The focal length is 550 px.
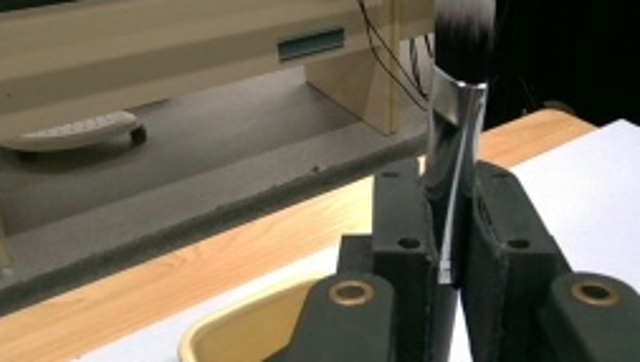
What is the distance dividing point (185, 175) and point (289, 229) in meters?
1.272

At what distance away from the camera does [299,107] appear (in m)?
2.074

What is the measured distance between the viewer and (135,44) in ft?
4.455

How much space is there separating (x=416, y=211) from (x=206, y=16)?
1.408m

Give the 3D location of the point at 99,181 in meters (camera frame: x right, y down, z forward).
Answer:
(-0.654, -0.001, 1.739)

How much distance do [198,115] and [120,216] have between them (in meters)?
0.611

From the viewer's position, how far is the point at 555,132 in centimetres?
62.8

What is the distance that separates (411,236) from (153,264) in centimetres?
44.5

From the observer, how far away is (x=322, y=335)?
0.063 meters

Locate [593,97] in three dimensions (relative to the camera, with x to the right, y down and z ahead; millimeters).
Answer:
(757, -232, 1439)

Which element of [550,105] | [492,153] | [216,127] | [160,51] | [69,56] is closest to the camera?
[492,153]

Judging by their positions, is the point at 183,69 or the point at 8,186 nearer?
the point at 183,69

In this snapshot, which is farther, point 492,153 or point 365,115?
point 365,115

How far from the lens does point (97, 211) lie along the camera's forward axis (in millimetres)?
1614

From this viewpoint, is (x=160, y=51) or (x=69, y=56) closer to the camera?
(x=69, y=56)

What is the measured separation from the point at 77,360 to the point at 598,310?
39.2 centimetres

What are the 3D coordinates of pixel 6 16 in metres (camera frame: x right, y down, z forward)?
(-0.642, -0.341, 1.208)

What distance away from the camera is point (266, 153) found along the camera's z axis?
5.962ft

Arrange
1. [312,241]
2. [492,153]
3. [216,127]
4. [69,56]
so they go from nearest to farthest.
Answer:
[312,241] → [492,153] → [69,56] → [216,127]

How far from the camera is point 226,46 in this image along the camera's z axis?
4.823ft

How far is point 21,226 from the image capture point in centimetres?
157.2

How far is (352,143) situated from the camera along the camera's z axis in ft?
6.019

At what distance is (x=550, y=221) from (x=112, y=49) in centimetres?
116.0
